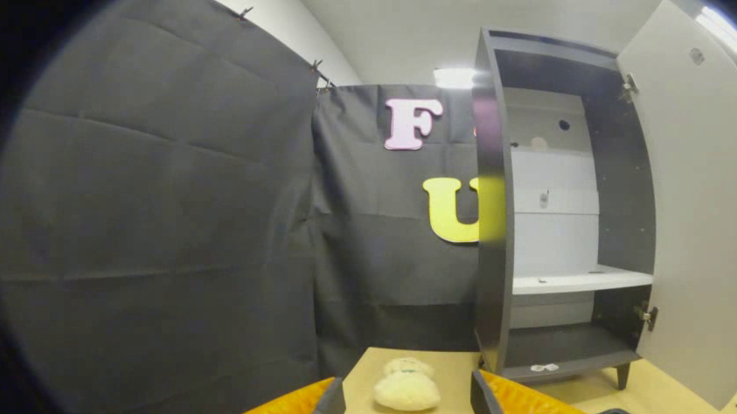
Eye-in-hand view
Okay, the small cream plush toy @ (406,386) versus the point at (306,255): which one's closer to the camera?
small cream plush toy @ (406,386)
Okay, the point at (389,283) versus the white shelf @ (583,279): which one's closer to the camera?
white shelf @ (583,279)
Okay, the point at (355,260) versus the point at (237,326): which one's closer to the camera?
point at (237,326)
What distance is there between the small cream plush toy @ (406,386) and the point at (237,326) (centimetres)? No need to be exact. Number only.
59
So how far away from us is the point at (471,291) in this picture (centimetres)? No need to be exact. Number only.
105
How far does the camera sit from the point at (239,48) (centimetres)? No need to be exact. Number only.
85
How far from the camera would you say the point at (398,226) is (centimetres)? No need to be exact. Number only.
119
